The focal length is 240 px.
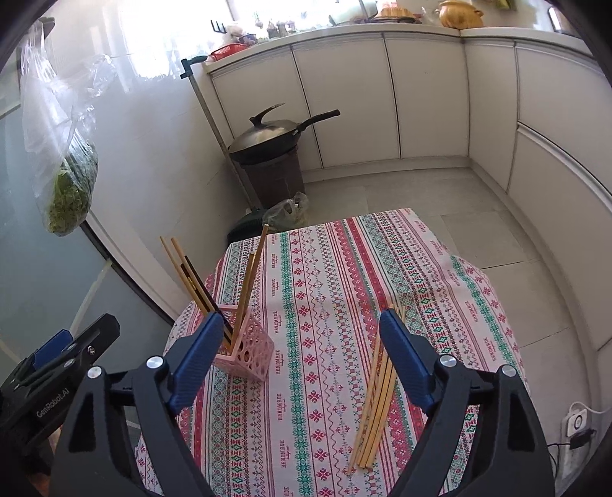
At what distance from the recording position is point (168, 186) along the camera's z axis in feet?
2.068

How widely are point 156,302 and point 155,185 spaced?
358mm

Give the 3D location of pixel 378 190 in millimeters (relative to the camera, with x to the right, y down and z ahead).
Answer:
(362, -296, 1052)

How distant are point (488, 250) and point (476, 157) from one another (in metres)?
0.575

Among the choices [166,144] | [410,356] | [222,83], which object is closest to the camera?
[410,356]

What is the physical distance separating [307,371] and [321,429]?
0.090 meters

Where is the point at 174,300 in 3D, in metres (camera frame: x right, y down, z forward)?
(-0.292, 0.109, 0.475)

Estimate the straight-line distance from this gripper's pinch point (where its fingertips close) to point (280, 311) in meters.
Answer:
0.270

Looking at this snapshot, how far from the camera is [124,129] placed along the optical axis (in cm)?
43.0

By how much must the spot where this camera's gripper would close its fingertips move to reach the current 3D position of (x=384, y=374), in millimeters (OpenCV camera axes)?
(107, 124, 139)

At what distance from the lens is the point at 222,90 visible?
2.853ft

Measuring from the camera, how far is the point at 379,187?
1064 mm

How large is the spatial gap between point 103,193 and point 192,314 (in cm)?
30.4

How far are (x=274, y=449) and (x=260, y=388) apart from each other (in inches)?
3.80

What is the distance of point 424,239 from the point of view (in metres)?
0.412

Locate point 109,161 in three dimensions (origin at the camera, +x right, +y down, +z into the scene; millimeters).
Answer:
(-469, -222, 398)

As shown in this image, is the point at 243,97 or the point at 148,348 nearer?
the point at 148,348

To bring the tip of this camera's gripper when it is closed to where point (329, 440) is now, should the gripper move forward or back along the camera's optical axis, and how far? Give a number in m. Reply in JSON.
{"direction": "forward", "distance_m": 0.095}

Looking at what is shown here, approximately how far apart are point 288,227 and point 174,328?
0.530 metres

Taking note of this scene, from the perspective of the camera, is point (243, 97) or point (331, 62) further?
point (243, 97)

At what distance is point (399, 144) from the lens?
1001mm

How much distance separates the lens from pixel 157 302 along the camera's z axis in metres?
0.422

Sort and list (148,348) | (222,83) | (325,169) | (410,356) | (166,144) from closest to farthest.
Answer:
(410,356) < (148,348) < (166,144) < (222,83) < (325,169)

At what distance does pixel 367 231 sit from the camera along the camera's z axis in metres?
0.469

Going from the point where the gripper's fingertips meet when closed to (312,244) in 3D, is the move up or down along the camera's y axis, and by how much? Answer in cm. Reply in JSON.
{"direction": "up", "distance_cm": 5.3}

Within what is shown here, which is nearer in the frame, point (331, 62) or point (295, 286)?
point (295, 286)

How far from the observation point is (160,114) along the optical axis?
56.4 centimetres
